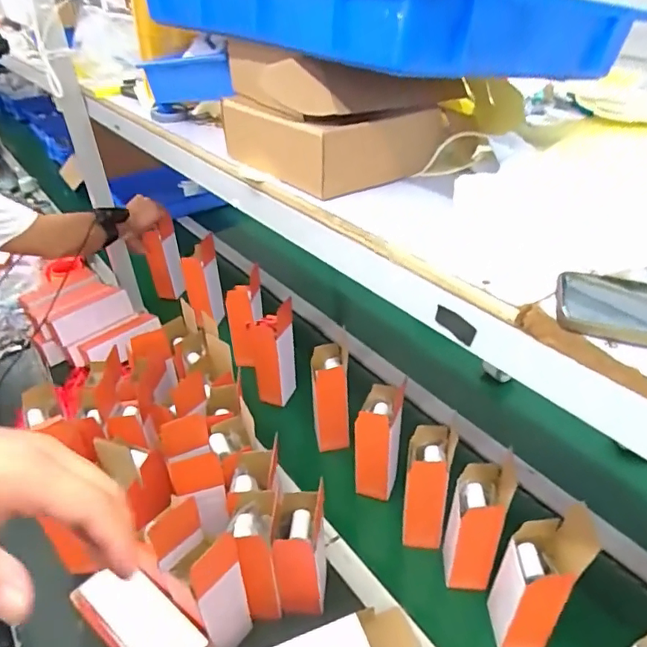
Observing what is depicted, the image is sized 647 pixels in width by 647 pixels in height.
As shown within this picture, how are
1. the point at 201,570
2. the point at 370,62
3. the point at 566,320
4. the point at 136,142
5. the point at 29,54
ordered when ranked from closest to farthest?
the point at 566,320
the point at 370,62
the point at 201,570
the point at 136,142
the point at 29,54

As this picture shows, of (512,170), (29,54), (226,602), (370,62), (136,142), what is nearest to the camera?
(370,62)

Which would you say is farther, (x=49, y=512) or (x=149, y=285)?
(x=149, y=285)

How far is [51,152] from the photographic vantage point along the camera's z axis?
221.1cm

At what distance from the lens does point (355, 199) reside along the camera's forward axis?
1.786 feet

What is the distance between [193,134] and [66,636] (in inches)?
29.52

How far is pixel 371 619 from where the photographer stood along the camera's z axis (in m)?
0.70

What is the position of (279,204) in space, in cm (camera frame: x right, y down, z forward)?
(-4.8, -13.2, 57.1)

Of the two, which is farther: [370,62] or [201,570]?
[201,570]

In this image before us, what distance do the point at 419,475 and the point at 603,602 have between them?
0.31 metres

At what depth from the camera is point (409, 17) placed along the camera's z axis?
0.36 m

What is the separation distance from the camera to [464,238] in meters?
0.56

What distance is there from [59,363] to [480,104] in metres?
1.02

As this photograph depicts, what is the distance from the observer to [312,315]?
1.28 metres

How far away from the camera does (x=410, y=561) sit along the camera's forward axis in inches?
35.66

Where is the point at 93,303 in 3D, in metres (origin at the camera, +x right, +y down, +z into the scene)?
(-0.530, -0.045, 1.180)

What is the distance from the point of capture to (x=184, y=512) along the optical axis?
60.5 centimetres

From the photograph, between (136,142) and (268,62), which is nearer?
(268,62)

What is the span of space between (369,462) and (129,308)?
2.263 feet

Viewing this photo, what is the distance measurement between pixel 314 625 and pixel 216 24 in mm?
779

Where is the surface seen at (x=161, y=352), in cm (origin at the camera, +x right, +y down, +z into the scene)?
(-27.3, 4.8, 86.6)

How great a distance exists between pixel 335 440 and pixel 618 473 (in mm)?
524

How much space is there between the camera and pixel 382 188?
1.817 ft
